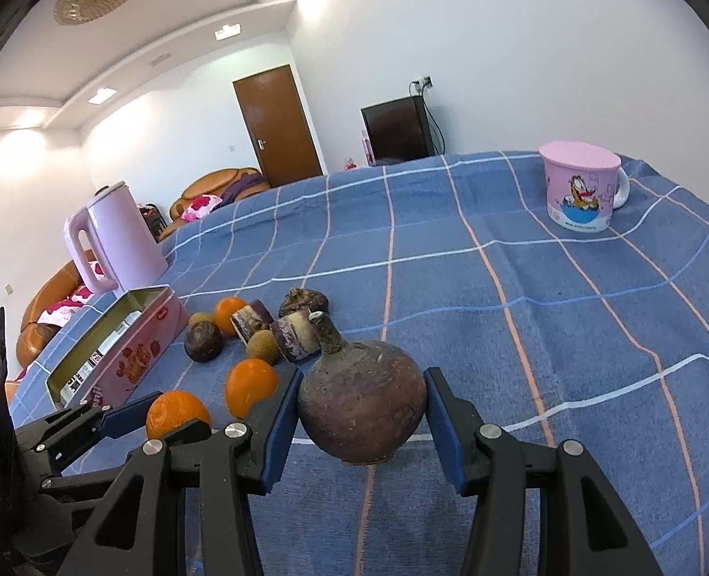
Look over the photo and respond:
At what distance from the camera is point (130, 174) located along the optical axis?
10.319ft

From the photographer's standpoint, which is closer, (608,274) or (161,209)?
(608,274)

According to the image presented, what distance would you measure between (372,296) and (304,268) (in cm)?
11.0

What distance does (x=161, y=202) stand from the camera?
350.2 centimetres

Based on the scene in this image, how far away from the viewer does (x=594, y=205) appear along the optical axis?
22.0 cm

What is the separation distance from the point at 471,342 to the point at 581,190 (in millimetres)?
213

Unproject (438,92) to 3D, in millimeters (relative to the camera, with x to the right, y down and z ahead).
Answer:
(450, -1073, 1297)

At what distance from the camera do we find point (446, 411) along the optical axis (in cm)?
8.2

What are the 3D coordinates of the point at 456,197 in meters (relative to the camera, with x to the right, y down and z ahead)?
(0.132, -0.118, 0.353)

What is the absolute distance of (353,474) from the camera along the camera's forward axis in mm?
122

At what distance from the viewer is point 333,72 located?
2367 mm

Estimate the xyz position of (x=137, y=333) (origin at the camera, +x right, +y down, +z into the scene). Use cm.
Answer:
(-21.9, 4.3, 23.2)

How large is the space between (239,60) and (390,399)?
4.789 m

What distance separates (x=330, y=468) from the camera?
128 millimetres

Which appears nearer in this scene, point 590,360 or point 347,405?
point 347,405

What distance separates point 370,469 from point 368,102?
2.543 meters

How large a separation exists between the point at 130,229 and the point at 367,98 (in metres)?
2.248

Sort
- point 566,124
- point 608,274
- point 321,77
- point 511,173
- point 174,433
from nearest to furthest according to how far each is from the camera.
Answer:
point 174,433, point 608,274, point 511,173, point 566,124, point 321,77

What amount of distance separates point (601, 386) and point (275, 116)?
4.565 metres

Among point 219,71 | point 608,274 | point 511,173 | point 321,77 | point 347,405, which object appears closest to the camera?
point 347,405

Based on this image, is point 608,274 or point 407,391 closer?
point 407,391

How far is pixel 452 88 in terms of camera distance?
117.8 cm

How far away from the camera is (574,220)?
0.805 feet
